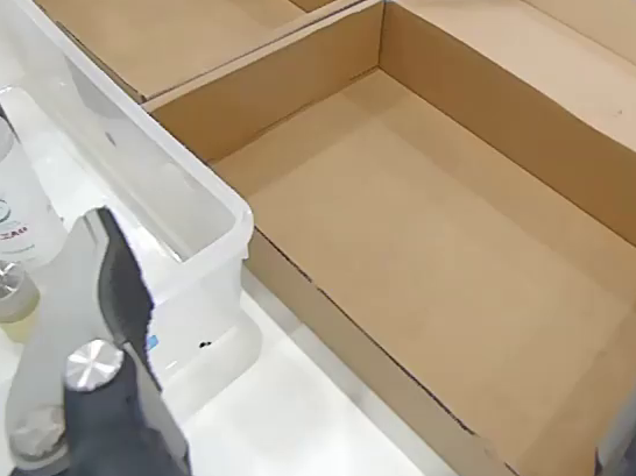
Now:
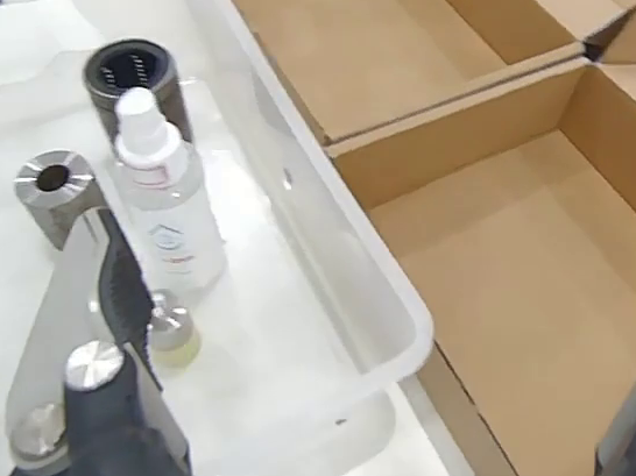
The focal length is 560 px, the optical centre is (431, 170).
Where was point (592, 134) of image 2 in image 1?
[407, 64]
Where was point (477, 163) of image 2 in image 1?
[306, 110]
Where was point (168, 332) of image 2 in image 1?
[7, 298]
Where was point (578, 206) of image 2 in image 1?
[406, 128]
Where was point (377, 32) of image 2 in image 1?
[194, 16]
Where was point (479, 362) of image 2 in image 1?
[332, 270]
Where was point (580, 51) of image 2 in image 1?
out of view
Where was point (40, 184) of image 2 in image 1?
out of view
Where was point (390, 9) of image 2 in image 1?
out of view
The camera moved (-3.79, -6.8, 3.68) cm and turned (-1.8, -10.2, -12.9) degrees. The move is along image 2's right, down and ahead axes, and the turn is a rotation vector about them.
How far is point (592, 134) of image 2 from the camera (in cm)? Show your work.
Match in image 1: (407, 64)
Lens distortion: small
Corrected for the turn = (407, 64) rotated by (1.8, 10.2, 12.9) degrees = (533, 53)
Disparity in y = 53 - 134 = -81 px
Pixels from centre = 53 - 170 = -117 px
Depth = (focal length · move down - pixels from centre · move ahead) / disparity = (560 · (-6.8) - (-117) · 3.68) / (-81) = (-3808 - (-430.56)) / (-81) = -3377.44 / (-81) = 41.7 cm
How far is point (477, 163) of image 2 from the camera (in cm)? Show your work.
Match in image 1: (306, 110)
Lens distortion: small
Corrected for the turn = (306, 110) rotated by (1.8, 10.2, 12.9) degrees = (425, 79)
Disparity in y = 79 - 163 = -84 px
Pixels from centre = 79 - 170 = -91 px
Depth = (focal length · move down - pixels from centre · move ahead) / disparity = (560 · (-6.8) - (-91) · 3.68) / (-84) = (-3808 - (-334.88)) / (-84) = -3473.12 / (-84) = 41.3 cm
